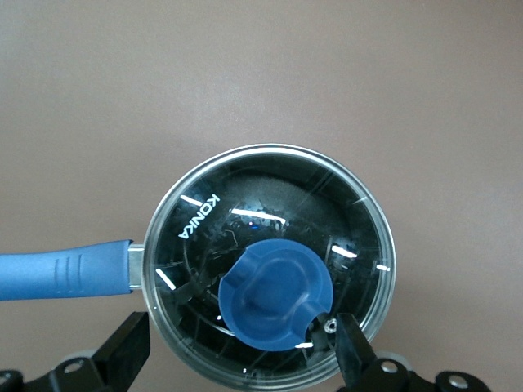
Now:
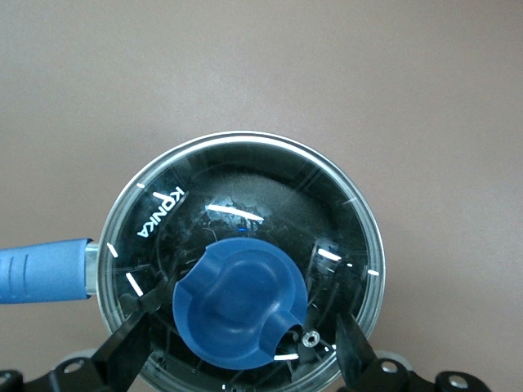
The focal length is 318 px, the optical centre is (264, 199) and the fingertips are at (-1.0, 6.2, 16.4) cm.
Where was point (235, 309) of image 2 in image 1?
[269, 300]
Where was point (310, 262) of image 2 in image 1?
[326, 259]
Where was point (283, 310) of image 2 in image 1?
[312, 300]
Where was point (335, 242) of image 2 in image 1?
[352, 240]
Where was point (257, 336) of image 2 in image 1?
[290, 323]
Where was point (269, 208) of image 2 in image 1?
[294, 212]
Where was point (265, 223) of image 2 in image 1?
[292, 225]
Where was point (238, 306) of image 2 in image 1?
[272, 297]
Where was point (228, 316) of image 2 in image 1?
[263, 306]
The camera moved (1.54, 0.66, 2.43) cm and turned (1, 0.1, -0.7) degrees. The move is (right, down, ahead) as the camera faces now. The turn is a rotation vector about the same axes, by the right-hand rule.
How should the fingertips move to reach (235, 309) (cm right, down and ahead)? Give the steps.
Match in image 1: (269, 300)
Lens distortion: small
Corrected for the turn = (269, 300) rotated by (-1, -0.1, 0.7) degrees = (267, 306)
Disparity in x = 267 - 235 = 32 px
Pixels from centre = 267 - 264 = 3 px
Depth = (focal length × move right - pixels from centre × move ahead) / disparity = (318 × 1.54 - 3 × 2.43) / 32 = (489.72 - 7.29) / 32 = 482.43 / 32 = 15.1 cm
Right of the camera = (x - centre x) × depth / focal length = (235 - 264) × 15.1 / 318 = -1.4 cm
Down from the camera = (y - centre y) × depth / focal length = (309 - 199) × 15.1 / 318 = 5.2 cm
Offset = (right, down, depth) - fingertips = (-1.4, 5.2, 15.1) - (-1.0, 6.2, 16.4) = (-0.4, -1.0, -1.3) cm
Would closing now pinch that exact spot? maybe
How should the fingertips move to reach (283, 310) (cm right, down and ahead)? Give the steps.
Match in image 1: (312, 300)
Lens distortion: small
Corrected for the turn = (312, 300) rotated by (-1, -0.1, 0.7) degrees = (310, 307)
Disparity in x = 310 - 283 = 27 px
Pixels from centre = 310 - 264 = 46 px
Depth = (focal length × move right - pixels from centre × move ahead) / disparity = (318 × 1.54 - 46 × 2.43) / 27 = (489.72 - 111.78) / 27 = 377.94 / 27 = 14.0 cm
Right of the camera = (x - centre x) × depth / focal length = (283 - 264) × 14.0 / 318 = 0.8 cm
Down from the camera = (y - centre y) × depth / focal length = (310 - 199) × 14.0 / 318 = 4.9 cm
Offset = (right, down, depth) - fingertips = (0.8, 4.9, 14.0) - (-1.0, 6.2, 16.4) = (1.8, -1.3, -2.4) cm
Would closing now pinch that exact spot? maybe
